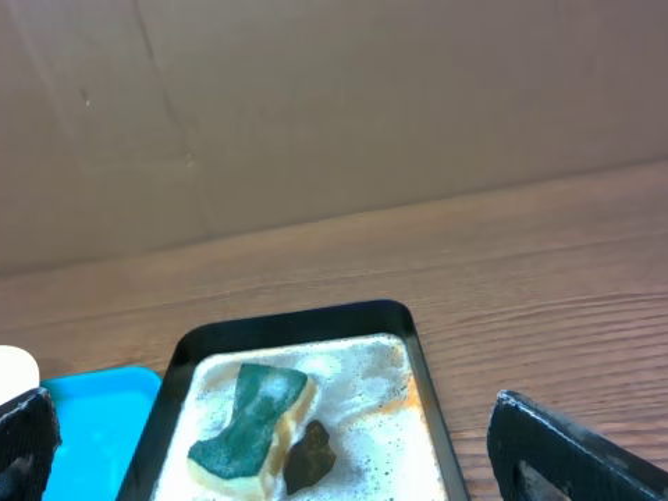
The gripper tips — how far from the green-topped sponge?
Approximately 19.2 cm.
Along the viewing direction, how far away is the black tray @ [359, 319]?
Approximately 36.4 cm.
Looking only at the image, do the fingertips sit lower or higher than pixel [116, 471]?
Higher.
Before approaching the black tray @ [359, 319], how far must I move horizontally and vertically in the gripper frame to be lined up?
Right 7.1 cm, down 13.2 cm.
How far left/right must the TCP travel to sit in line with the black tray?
Right 7.1 cm.
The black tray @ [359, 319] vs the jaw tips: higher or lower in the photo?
Higher.
